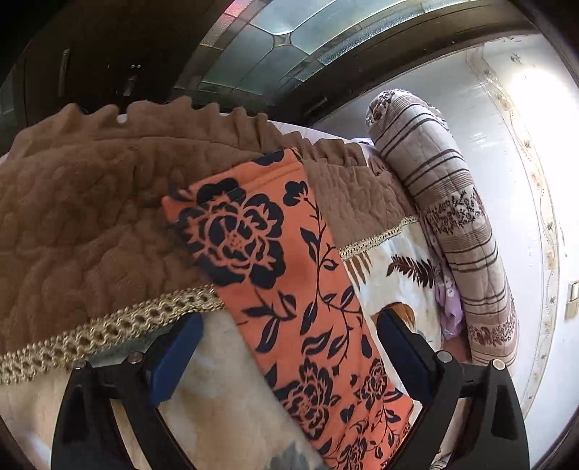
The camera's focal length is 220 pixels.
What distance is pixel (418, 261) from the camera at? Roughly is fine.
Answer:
I'd estimate 39 centimetres.
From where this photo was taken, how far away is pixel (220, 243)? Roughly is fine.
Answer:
Pixel (220, 243) sits about 11 centimetres away.
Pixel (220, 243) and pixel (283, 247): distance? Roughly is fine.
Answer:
Approximately 5 centimetres.
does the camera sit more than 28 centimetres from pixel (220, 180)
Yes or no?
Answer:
no
